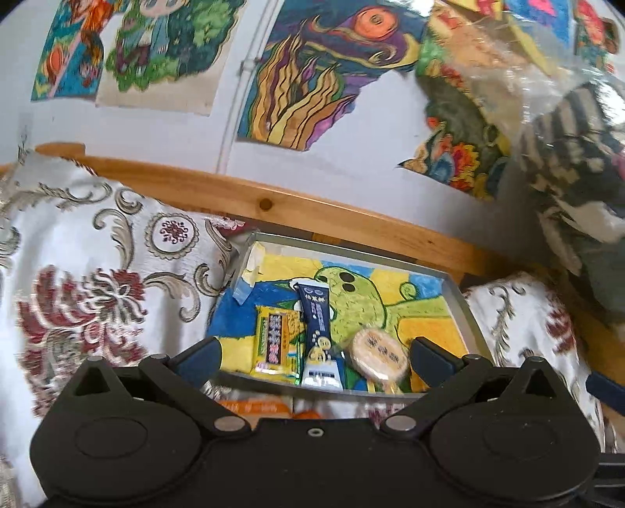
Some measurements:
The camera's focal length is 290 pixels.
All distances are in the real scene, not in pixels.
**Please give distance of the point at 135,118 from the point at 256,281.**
Approximately 15.0 inches.

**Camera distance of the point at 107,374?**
Approximately 2.8 inches.

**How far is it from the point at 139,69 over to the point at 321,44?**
Approximately 13.1 inches.

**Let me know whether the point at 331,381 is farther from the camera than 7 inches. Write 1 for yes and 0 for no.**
1

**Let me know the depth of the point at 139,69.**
Approximately 14.3 inches.

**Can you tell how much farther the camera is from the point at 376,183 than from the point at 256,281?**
Approximately 3.8 inches.

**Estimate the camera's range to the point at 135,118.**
Approximately 16.0 inches.

